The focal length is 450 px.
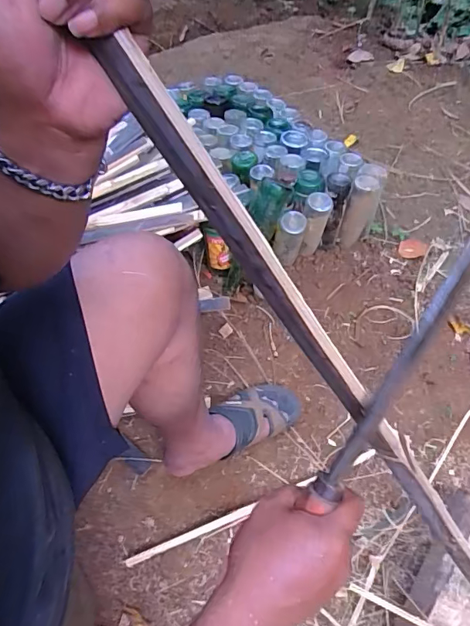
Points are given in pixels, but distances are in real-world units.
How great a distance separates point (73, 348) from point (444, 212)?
3.804 feet

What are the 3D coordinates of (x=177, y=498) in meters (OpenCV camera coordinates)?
(-0.104, 0.334, 0.811)

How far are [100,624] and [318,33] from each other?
7.672 feet

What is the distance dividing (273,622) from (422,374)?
72.8 cm

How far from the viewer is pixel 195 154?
0.247 metres

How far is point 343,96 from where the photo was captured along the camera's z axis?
164.0cm

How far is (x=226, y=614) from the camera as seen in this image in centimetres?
31.4

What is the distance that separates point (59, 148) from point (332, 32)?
7.436 ft

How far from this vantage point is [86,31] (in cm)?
20.9

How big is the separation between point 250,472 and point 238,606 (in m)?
0.528

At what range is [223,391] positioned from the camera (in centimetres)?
92.9

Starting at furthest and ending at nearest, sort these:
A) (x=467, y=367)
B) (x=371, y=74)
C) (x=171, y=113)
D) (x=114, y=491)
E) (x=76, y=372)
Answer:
(x=371, y=74) > (x=467, y=367) > (x=114, y=491) > (x=76, y=372) > (x=171, y=113)

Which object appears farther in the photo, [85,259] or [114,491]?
[114,491]

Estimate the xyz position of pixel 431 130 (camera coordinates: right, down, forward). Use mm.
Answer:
(663, -614, 1516)

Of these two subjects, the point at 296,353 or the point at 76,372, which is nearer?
the point at 76,372

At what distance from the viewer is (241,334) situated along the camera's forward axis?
98.5 cm

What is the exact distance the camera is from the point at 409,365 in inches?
13.36

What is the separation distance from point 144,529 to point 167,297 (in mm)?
478

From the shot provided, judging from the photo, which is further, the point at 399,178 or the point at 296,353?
the point at 399,178

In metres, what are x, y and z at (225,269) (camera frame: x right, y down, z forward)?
(-0.022, -0.101, 1.039)

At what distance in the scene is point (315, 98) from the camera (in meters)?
1.663

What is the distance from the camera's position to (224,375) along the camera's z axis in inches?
36.85

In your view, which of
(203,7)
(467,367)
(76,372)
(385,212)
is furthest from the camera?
(203,7)
